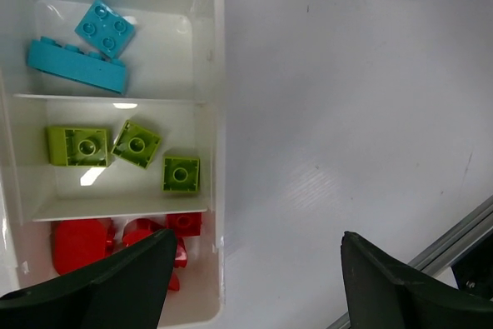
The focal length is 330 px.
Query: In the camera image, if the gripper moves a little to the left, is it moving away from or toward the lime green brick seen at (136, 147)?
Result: toward
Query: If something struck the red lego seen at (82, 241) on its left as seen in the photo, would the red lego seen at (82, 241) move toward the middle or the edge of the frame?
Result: the middle
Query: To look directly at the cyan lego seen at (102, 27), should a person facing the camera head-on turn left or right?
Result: right
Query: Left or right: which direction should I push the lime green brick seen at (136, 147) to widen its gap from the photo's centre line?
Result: left
